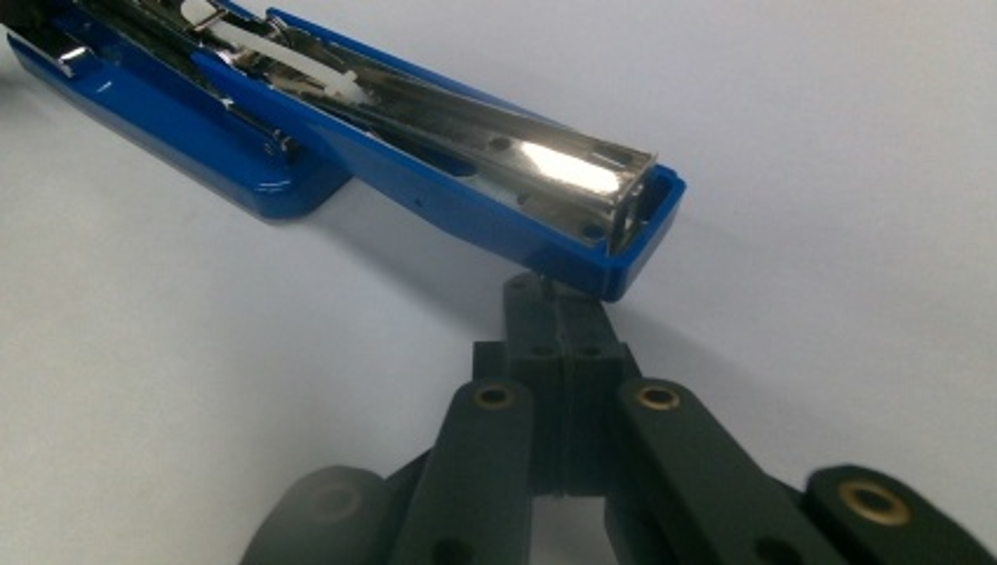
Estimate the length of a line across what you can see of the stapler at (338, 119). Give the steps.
Real size ≈ 4.4 cm
Edge pixels: (302, 215), (366, 48)
Size in the image = √((366 − 302)² + (215 − 48)²) = 179 px
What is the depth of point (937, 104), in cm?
15.4
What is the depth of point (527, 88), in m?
0.160
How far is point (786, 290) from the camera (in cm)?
12.1
